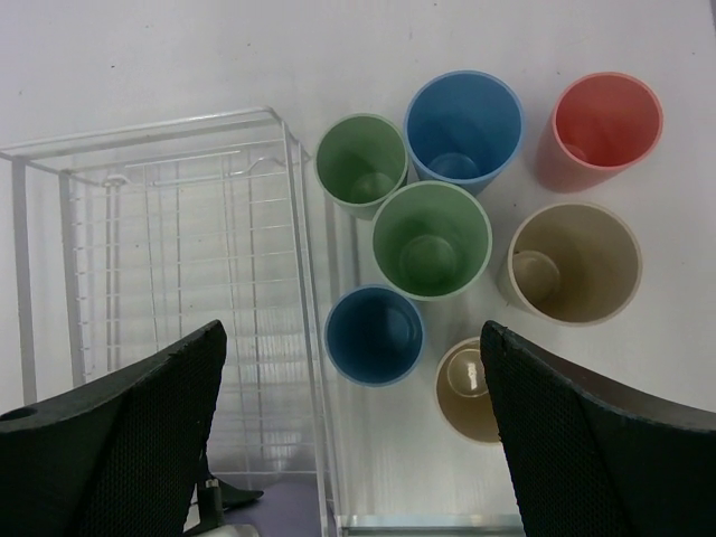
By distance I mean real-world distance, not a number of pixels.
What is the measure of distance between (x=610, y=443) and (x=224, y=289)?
43.6 cm

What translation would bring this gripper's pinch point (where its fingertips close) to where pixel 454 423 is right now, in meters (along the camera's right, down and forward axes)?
(0.076, 0.095, 0.179)

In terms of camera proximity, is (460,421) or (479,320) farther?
(479,320)

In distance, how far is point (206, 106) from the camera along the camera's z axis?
1.632 ft

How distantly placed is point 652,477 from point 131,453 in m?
0.092

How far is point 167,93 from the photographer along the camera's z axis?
1.664 ft

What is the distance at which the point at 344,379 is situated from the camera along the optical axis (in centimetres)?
43.8

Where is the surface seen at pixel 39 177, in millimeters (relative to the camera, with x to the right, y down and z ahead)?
(-380, -111, 519)

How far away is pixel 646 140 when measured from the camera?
33.5 centimetres

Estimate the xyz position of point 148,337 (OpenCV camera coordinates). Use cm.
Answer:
(-22.7, 7.4, 47.5)

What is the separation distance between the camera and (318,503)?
14.28 inches

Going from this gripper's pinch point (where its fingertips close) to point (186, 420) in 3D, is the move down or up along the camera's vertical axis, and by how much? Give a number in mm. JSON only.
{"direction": "down", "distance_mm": 19}

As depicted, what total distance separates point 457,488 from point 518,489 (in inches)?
13.22

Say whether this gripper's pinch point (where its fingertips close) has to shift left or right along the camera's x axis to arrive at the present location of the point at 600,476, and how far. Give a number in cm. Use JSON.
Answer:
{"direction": "right", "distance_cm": 4.5}

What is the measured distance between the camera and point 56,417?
0.072 m

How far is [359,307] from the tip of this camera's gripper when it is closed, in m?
0.238

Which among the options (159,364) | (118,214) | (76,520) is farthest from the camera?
(118,214)

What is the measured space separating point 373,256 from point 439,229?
4.75 inches

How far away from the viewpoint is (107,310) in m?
0.485

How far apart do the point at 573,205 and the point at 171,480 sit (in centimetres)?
29.4

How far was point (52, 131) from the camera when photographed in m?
0.525

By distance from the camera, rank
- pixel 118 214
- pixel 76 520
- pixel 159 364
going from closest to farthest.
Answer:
pixel 76 520 < pixel 159 364 < pixel 118 214

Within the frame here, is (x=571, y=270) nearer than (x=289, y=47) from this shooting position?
Yes

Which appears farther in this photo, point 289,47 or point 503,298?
point 289,47

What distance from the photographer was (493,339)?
133mm

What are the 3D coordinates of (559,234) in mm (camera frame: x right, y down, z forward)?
(169, -29, 360)

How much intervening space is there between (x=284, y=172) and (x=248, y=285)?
12.7 centimetres
